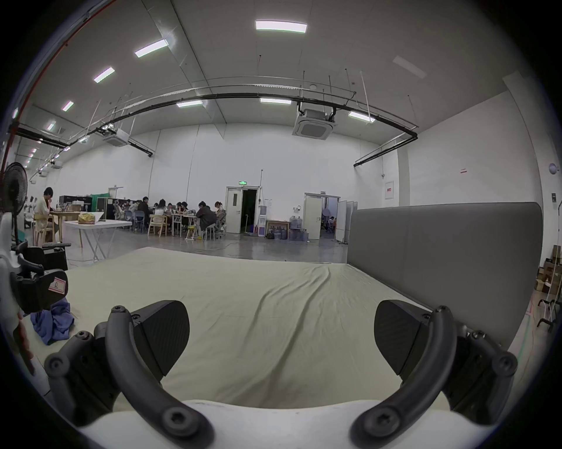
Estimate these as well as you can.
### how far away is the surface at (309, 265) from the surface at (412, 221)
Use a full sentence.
A straight line from the surface at (412, 221) to the surface at (309, 265) would be 2.8 feet long.

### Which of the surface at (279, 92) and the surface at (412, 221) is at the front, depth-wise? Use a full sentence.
Comparing how far the surface at (279, 92) and the surface at (412, 221) are from the camera, the nearer is the surface at (412, 221).

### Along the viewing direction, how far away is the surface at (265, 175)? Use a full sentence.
The z-distance from the camera to the surface at (265, 175) is 24.1 feet.

